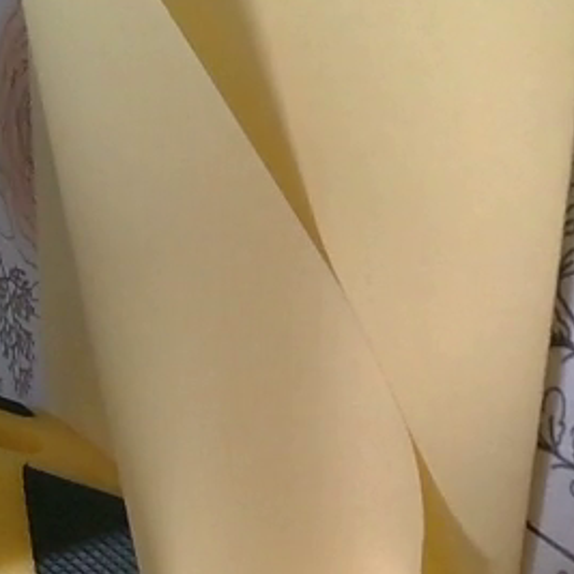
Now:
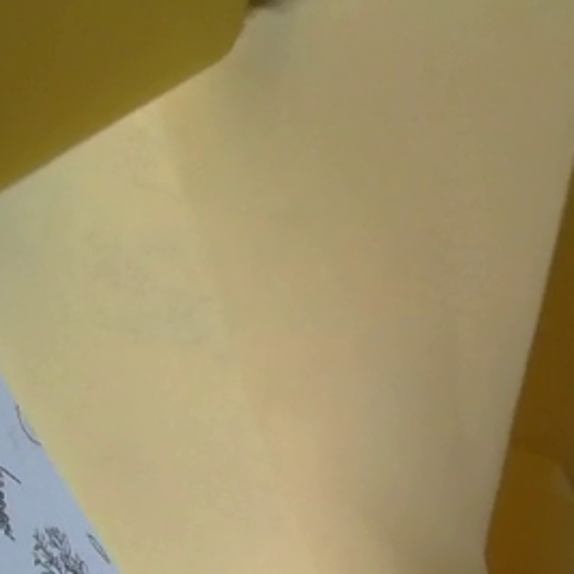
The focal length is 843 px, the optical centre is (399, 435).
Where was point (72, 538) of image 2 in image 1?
out of view
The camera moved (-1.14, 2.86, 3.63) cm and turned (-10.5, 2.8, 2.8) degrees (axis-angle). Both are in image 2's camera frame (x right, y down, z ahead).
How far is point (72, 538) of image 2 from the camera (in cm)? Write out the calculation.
In image 1: out of view, so can't triangulate
Depth ≈ 13.3 cm
